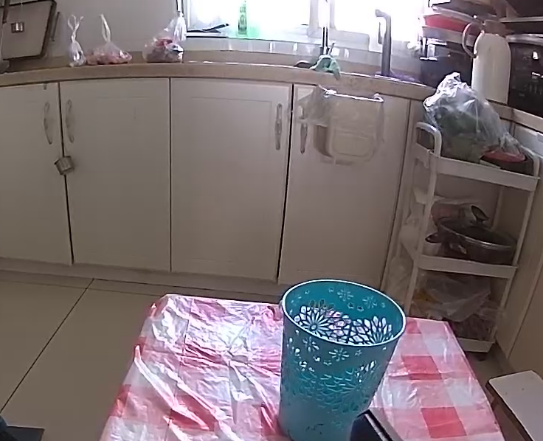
Question: what depth is the point at (x=58, y=79) at
Answer: Approximately 1.30 m.

Question: Which one is farther, camera-wise: the point at (x=111, y=224) or the point at (x=113, y=433)?
Answer: The point at (x=111, y=224).

Question: What is the distance between the point at (x=113, y=433) and the point at (x=496, y=394), measured point to point?
Answer: Approximately 0.78 m.

Question: Range to the point at (x=153, y=174)?
Answer: Approximately 1.42 m.

Question: is the point at (x=496, y=394) behind the point at (x=214, y=88) depth-wise
Write 1 for yes and 0 for no.
Answer: 0

Question: i need the depth for the point at (x=301, y=187)
Answer: Approximately 1.43 m.

